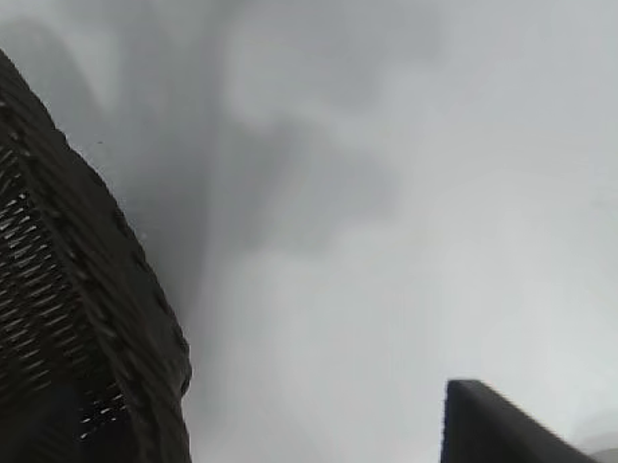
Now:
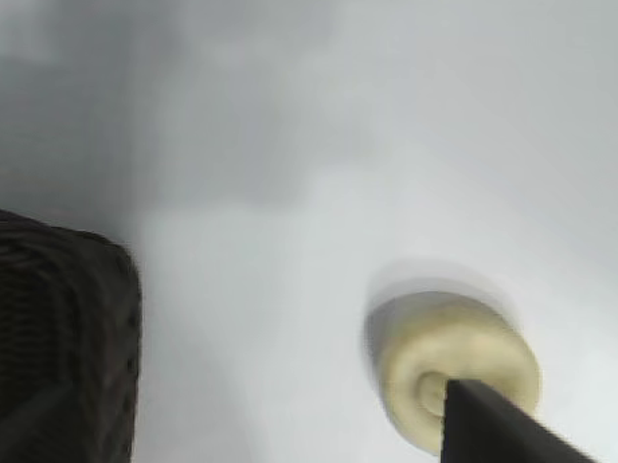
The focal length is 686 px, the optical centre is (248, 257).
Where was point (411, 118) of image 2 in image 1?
out of view
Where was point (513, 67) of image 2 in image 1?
out of view
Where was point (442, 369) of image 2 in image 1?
out of view
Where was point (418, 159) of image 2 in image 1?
out of view
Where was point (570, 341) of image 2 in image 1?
out of view
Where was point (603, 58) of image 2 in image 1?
out of view
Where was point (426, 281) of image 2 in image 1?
out of view
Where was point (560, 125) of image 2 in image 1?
out of view
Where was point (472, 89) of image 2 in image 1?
out of view
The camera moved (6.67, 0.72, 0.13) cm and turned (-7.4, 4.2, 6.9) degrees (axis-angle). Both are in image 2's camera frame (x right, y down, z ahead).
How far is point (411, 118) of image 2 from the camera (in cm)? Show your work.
Same point in image 1: out of view, so can't triangulate
Depth by eye ≈ 29.0 cm
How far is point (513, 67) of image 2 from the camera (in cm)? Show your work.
Same point in image 1: out of view, so can't triangulate
Depth by eye ≈ 28.0 cm
